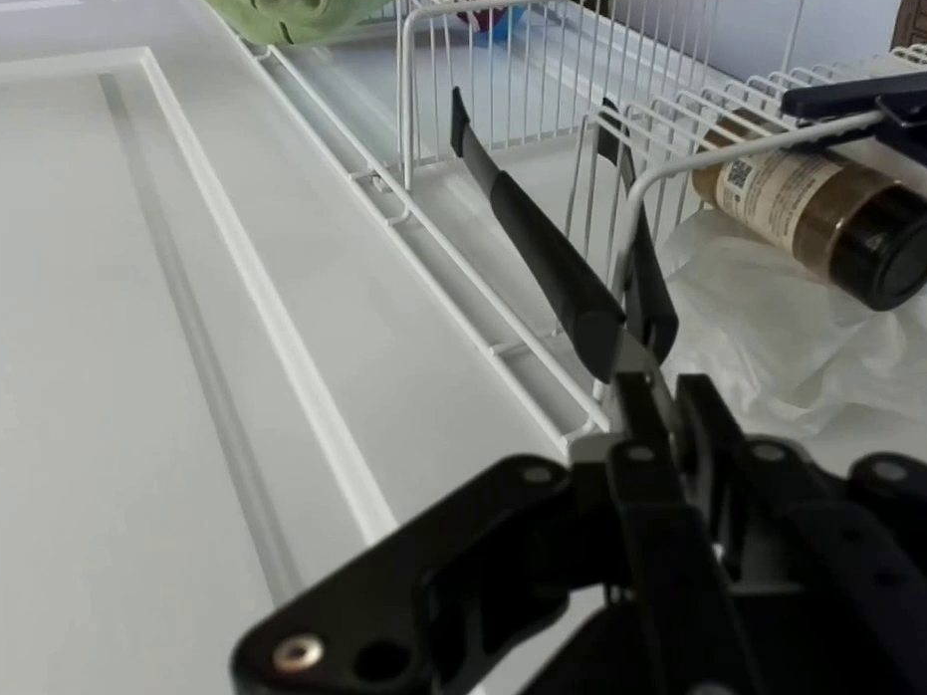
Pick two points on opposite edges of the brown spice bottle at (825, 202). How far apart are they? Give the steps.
Real size ≈ 4.0 cm
Endpoints: (793, 255), (852, 161)
Apparent size = √((852 − 793)² + (255 − 161)²) = 111 px
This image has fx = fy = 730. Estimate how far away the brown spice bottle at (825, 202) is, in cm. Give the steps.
Depth = focal length × real size ÷ apparent size = 730 × 4.0 ÷ 111 = 26.3 cm
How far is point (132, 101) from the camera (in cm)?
56.5
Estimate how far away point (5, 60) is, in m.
0.606
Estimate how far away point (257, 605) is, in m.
0.247
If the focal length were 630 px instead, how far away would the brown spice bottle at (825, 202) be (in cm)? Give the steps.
Depth = focal length × real size ÷ apparent size = 630 × 4.0 ÷ 111 = 22.7 cm
